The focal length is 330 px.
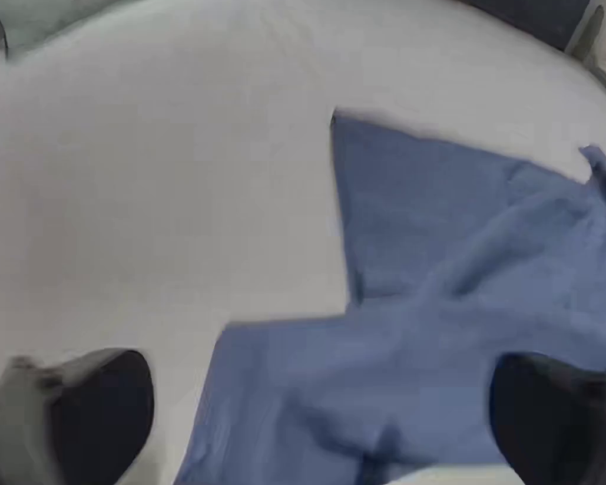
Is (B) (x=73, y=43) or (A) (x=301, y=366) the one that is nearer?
(A) (x=301, y=366)

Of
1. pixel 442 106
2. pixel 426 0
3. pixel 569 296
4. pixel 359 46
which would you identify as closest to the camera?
pixel 569 296

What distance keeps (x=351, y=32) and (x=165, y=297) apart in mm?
526

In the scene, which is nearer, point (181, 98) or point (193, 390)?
point (193, 390)

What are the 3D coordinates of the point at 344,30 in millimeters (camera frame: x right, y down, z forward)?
(68, -361, 493)

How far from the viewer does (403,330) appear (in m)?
0.199

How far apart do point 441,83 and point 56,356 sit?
54.0 cm

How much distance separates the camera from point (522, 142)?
38.0 centimetres

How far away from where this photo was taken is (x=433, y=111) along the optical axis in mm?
374

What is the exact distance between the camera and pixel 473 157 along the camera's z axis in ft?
1.065

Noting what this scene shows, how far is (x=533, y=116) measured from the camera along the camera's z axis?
450 millimetres

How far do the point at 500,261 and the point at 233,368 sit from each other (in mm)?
219

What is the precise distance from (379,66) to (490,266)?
1.080ft

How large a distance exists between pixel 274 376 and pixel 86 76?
0.371 meters

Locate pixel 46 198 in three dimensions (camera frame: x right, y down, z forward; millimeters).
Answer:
(-196, -26, 208)

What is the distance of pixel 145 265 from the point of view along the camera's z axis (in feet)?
0.649

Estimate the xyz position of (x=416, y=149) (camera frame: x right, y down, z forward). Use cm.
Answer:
(11.3, -9.1, 31.3)

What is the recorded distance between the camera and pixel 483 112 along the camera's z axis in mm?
405

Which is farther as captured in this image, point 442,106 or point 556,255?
point 442,106

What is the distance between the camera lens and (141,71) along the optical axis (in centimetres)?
32.1

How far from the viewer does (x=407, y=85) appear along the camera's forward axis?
0.403 m

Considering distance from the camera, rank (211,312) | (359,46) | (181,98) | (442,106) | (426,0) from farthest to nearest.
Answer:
1. (426,0)
2. (359,46)
3. (442,106)
4. (181,98)
5. (211,312)

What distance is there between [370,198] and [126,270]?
0.619 ft
